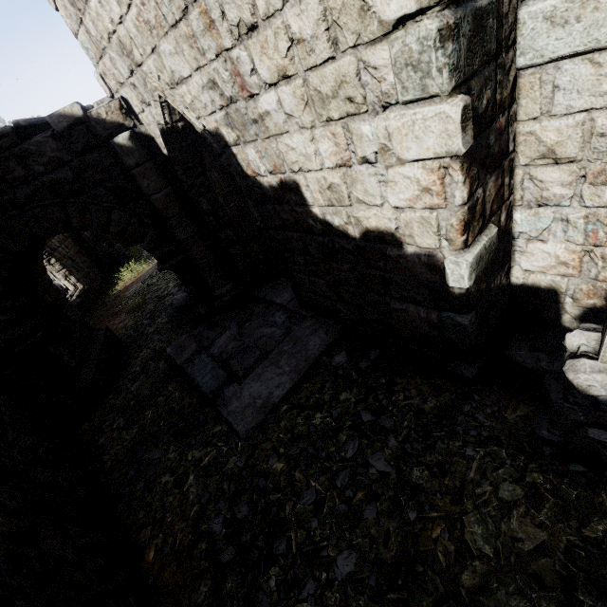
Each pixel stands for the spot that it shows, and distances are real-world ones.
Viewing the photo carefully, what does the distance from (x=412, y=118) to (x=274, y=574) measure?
420 centimetres

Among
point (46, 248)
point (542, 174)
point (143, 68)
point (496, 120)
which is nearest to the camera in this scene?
point (496, 120)

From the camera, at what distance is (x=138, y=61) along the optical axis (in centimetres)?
414

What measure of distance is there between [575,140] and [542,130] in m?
0.27

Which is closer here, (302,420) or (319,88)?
(319,88)

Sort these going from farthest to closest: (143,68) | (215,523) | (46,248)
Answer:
(46,248) → (143,68) → (215,523)

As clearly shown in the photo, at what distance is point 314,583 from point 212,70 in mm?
5222

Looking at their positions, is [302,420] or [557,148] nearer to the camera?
[557,148]

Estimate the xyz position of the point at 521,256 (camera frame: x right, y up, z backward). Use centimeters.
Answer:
(251, 54, -351)

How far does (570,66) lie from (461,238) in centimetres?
142

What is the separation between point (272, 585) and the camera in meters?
2.92

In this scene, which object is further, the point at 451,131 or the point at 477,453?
the point at 477,453

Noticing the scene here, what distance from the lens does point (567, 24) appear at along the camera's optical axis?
213 cm

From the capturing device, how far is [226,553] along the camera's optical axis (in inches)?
127

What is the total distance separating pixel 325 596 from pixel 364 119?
4089mm

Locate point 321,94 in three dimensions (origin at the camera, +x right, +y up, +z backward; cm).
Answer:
(15, 178, -258)

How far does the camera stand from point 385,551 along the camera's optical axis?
9.09ft

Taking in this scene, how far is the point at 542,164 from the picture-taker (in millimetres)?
2799

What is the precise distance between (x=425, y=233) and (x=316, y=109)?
149 cm

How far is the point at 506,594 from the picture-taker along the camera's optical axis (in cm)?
228

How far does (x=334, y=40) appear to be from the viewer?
2.22 metres

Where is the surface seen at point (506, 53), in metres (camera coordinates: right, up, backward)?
(1.54, 1.89, -2.30)

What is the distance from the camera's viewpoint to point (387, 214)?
296 centimetres
